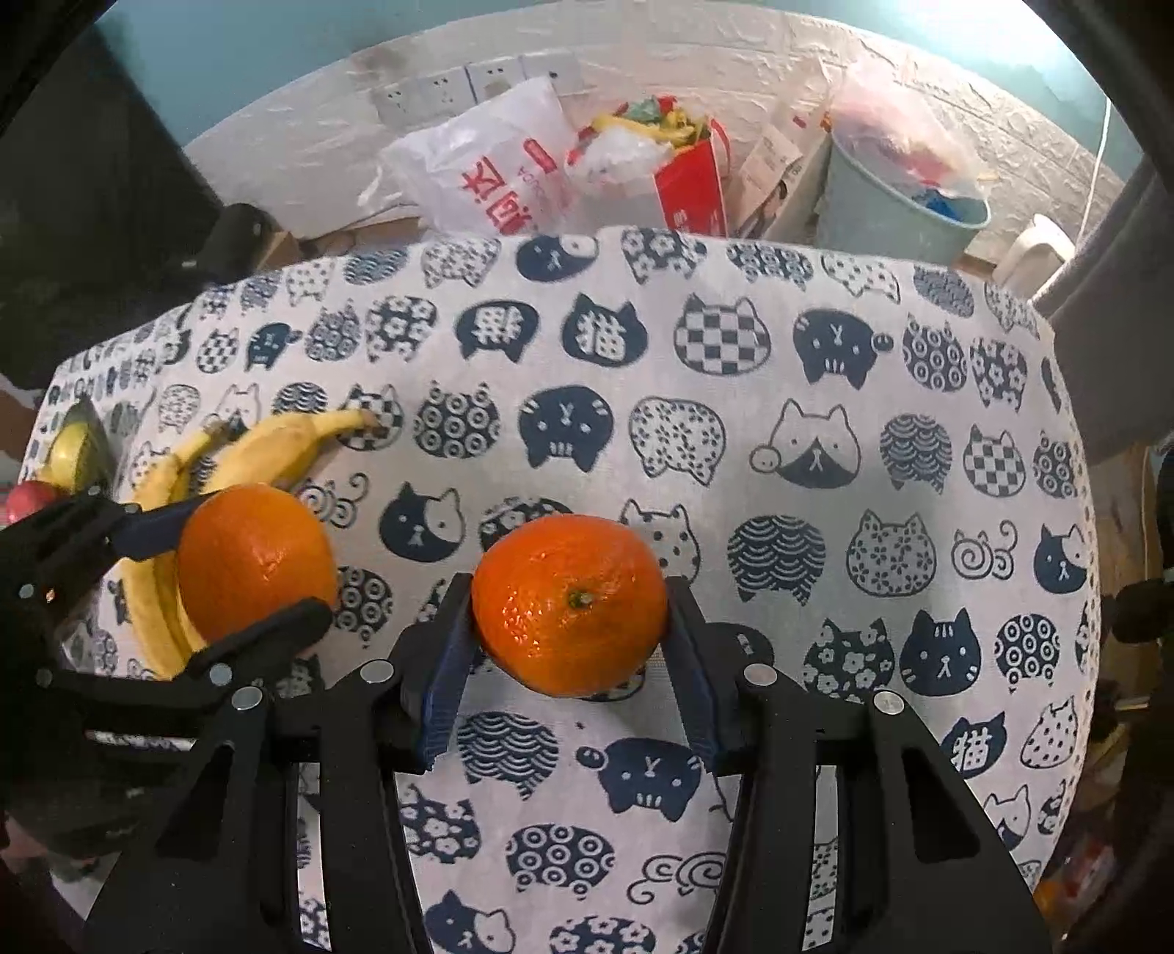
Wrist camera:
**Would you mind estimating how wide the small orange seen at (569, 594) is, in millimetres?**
About 43 mm.

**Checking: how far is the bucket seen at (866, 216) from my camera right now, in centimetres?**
About 39.2 cm.

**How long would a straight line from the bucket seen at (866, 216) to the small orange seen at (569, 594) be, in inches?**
About 22.8 in.

